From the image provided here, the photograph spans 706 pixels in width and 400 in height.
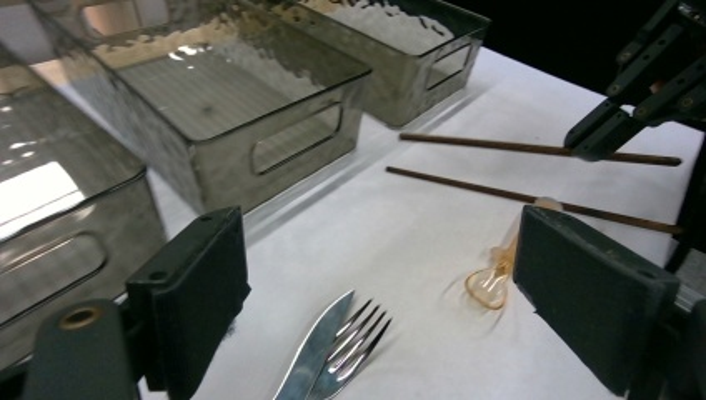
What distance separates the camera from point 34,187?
25.3cm

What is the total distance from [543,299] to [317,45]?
0.918ft

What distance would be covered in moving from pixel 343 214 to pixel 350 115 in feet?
0.261

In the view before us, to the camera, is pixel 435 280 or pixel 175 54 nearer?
pixel 435 280

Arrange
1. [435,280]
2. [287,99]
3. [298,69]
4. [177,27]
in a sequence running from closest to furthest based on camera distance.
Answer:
[435,280] < [298,69] < [287,99] < [177,27]

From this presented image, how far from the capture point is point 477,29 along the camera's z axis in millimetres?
374

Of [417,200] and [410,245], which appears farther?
[417,200]

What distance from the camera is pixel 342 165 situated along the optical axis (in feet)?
1.025

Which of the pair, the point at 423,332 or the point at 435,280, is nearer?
the point at 423,332

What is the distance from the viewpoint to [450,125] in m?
0.374

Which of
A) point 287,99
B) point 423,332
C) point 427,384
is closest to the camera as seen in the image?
point 427,384

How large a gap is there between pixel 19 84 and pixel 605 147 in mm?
437

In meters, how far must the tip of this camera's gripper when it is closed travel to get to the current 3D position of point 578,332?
0.057

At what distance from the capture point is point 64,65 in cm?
32.5

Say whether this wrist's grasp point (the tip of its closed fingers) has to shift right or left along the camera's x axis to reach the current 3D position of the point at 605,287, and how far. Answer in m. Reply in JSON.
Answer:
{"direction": "right", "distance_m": 0.040}

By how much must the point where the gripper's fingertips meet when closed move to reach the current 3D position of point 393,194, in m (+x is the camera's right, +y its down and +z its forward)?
(0.024, -0.013, 0.182)

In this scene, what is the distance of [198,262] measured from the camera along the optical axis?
0.072 meters

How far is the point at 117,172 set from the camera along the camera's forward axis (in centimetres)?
21.7

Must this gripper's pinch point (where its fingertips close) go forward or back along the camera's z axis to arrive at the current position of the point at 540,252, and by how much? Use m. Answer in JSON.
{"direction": "back", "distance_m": 0.026}

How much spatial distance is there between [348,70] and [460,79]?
0.174 metres

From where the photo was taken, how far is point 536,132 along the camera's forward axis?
38.5 cm

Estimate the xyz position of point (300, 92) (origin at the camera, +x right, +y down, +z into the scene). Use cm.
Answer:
(-5.1, -10.5, 35.3)

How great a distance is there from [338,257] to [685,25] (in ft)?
0.835

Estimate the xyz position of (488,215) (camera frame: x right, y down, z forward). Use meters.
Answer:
(0.109, 0.012, 0.291)

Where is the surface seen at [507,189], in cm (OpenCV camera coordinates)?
(13.5, -1.0, 31.6)

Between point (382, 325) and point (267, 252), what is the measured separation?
8.9 cm

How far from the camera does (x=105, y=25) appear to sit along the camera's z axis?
35.6 centimetres
